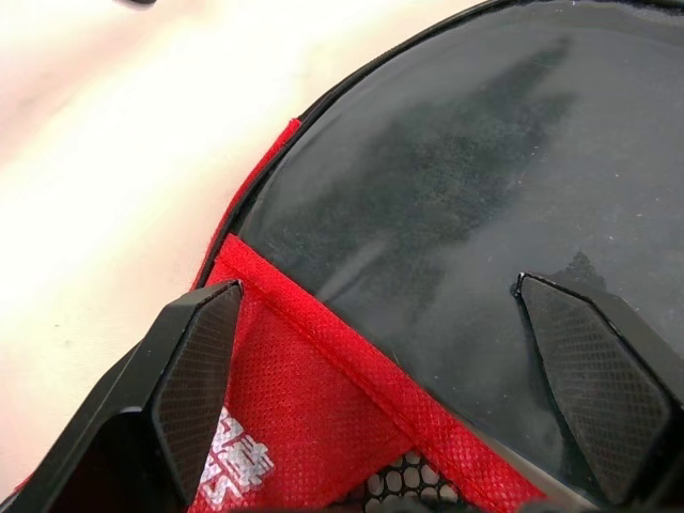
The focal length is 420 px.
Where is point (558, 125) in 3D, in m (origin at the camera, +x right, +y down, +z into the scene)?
(0.067, -0.039, 0.126)

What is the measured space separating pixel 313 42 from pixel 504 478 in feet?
0.683

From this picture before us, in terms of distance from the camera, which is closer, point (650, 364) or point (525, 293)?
point (650, 364)

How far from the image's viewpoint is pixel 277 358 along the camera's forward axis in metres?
0.102

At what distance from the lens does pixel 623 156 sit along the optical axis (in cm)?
11.7

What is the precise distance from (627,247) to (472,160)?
0.157 ft

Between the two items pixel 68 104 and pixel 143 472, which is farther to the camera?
pixel 68 104

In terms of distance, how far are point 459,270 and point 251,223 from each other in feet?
0.201

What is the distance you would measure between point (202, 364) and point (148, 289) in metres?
0.091

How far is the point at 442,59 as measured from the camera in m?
0.151

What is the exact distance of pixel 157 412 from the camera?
6.0cm

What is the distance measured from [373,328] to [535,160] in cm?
7.0

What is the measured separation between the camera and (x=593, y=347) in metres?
0.074

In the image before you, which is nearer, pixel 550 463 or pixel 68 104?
pixel 550 463

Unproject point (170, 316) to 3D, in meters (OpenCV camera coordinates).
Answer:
(-0.031, 0.011, 0.078)

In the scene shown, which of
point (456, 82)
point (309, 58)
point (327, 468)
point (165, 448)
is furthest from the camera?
point (309, 58)

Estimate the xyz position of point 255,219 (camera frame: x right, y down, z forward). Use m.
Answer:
(-0.024, -0.011, 0.127)

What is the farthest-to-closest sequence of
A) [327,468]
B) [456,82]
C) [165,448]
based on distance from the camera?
[456,82] > [327,468] > [165,448]

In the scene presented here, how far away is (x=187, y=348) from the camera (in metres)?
0.071

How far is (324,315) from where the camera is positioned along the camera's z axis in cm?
10.2

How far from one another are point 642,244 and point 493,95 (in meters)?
0.065

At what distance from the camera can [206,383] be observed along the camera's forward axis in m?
0.080

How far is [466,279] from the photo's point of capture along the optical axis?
107 mm
